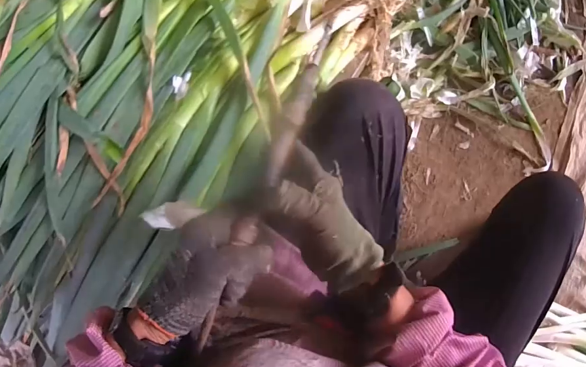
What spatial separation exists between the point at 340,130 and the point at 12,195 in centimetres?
43.0

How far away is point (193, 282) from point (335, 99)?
29.9cm

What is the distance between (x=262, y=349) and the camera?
1.120ft

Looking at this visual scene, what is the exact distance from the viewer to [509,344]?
1.406 feet

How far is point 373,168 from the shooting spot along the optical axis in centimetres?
49.8

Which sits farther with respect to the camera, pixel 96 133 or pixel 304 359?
pixel 96 133

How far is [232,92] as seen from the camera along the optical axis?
52.7 centimetres

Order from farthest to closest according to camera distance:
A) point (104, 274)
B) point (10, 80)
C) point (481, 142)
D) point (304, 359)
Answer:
point (481, 142), point (104, 274), point (10, 80), point (304, 359)

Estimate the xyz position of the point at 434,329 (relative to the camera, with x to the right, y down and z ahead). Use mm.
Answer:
(126, 134, 330)

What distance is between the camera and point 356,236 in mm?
360

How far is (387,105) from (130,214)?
0.366m

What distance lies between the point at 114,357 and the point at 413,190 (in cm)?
77.5

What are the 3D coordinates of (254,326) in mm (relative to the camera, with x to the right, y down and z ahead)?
(-41, 160, 427)

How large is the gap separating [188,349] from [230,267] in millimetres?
129

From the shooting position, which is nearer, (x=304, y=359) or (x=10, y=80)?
(x=304, y=359)

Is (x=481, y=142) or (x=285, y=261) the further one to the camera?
(x=481, y=142)

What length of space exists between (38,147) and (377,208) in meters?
0.434

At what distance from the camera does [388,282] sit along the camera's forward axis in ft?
1.181

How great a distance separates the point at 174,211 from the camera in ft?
1.327

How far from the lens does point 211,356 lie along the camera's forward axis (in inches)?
15.09

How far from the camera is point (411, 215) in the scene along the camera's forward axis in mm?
911

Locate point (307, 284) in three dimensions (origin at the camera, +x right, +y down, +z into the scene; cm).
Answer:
(1.8, 11.6, 45.5)

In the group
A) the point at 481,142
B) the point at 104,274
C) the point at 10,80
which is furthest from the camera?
the point at 481,142
